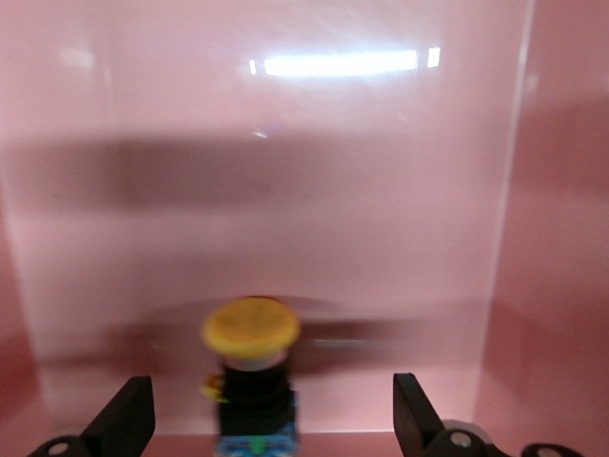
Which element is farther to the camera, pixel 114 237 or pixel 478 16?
pixel 114 237

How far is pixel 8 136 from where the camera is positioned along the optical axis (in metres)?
0.171

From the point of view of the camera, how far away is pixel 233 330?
0.175 metres

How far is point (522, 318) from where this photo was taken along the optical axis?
176mm

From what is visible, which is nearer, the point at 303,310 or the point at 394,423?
the point at 394,423

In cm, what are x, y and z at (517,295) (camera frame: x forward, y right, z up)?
(17.8, 9.4, -2.9)

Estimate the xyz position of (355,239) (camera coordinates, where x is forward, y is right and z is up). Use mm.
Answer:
(188, 23, -5)

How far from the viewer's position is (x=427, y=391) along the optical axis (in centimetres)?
21.5

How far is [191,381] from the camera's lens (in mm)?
210

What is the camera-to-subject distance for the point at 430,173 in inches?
7.04

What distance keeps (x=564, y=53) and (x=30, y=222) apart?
0.756 ft

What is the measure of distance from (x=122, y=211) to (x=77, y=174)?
2.4cm

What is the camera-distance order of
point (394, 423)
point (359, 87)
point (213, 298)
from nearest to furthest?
point (394, 423), point (359, 87), point (213, 298)

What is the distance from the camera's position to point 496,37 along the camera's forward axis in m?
0.162

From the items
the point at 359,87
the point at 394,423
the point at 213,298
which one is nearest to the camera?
the point at 394,423

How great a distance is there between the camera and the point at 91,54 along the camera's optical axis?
0.531 feet

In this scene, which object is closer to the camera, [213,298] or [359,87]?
[359,87]

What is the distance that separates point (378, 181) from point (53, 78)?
0.142 m

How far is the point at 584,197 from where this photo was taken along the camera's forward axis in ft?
0.465

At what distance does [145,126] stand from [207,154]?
2.7 centimetres

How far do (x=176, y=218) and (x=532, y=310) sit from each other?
15.8cm

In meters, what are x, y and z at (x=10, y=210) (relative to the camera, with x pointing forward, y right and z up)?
(0.181, -0.133, 0.008)

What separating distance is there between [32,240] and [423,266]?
182 millimetres
